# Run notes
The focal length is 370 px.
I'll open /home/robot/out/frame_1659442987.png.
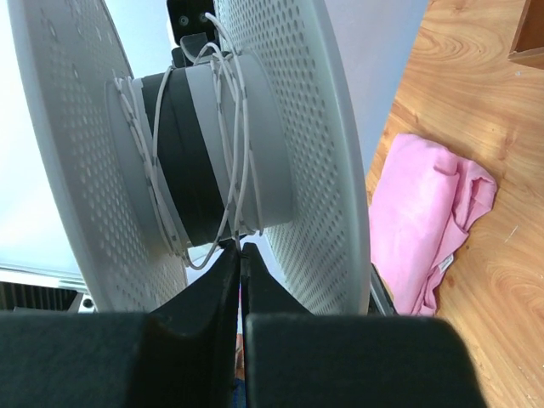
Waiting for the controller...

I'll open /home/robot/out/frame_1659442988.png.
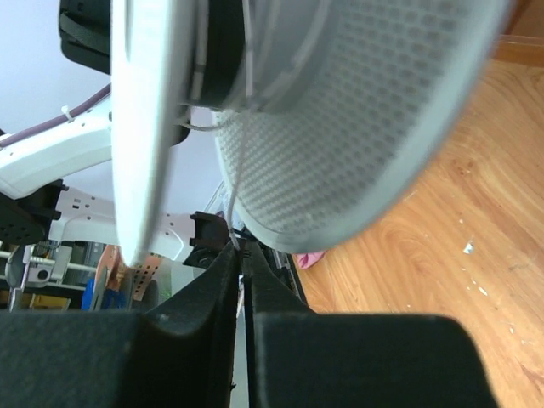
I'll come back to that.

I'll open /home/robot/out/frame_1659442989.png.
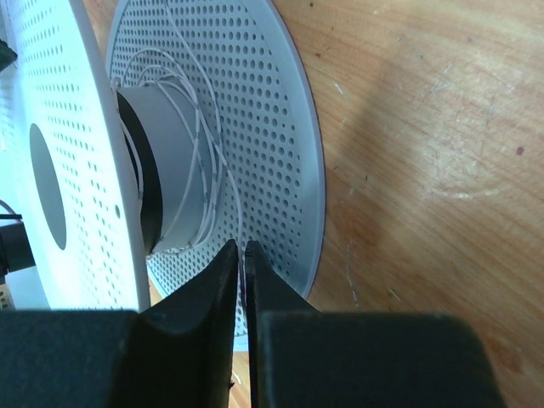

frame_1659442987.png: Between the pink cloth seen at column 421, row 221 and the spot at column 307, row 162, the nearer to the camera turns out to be the spot at column 307, row 162.
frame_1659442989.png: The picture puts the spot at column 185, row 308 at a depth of 8.0 centimetres.
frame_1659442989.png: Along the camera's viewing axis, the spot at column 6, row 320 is 3.2 centimetres out.
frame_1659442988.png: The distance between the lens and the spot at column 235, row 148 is 19.4 centimetres.
